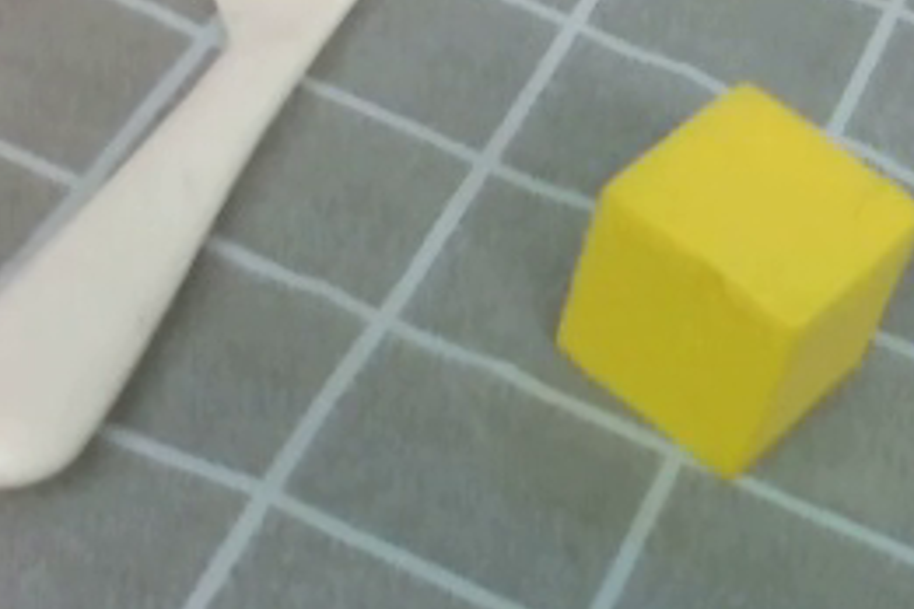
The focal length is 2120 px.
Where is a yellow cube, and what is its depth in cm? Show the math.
Position in the image: (737, 274)
Edge pixels: (631, 408), (831, 142)
Span in the image = sqrt((831 - 631)**2 + (408 - 142)**2) = 333 px
Real span ~ 4.9 cm
Distance = focal length * real span / span in the image = 2120 * 4.9 / 333 = 31.2 cm
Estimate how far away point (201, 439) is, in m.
0.30
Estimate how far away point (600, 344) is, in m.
0.31
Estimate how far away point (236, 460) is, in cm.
29.6
